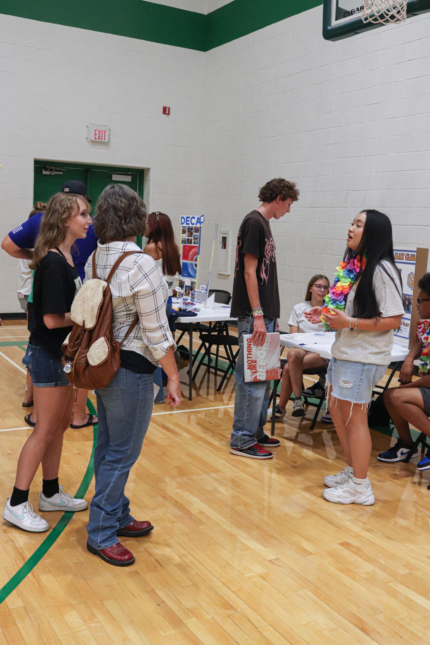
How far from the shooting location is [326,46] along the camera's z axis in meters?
7.23

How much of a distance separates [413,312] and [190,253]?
2374 millimetres

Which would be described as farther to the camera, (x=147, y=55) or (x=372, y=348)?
(x=147, y=55)

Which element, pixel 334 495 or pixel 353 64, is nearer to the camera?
pixel 334 495

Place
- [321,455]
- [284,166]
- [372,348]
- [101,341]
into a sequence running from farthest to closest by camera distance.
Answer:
[284,166] → [321,455] → [372,348] → [101,341]

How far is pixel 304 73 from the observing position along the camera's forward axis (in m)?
7.63

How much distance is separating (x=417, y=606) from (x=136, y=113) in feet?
28.2

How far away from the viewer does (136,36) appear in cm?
920

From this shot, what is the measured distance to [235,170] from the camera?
9.16 metres

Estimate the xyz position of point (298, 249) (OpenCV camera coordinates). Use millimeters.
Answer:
(1092, -963, 7816)

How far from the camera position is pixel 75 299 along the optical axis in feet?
7.43

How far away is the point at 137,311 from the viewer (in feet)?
7.37

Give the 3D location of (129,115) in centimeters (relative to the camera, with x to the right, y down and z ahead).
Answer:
(-134, -325, 932)

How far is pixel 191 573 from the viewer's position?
2.42 m

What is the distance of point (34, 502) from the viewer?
3.02 meters

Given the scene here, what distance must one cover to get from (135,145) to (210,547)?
791 centimetres

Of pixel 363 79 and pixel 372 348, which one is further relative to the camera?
pixel 363 79

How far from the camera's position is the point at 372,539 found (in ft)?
9.14

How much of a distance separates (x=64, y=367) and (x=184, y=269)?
3.61 m

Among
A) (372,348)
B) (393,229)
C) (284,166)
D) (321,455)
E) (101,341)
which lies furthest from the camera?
(284,166)

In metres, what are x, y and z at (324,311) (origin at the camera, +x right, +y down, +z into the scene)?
(0.55, -0.05, 2.97)

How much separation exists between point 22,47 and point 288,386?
676cm

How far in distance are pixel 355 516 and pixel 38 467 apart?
1662mm
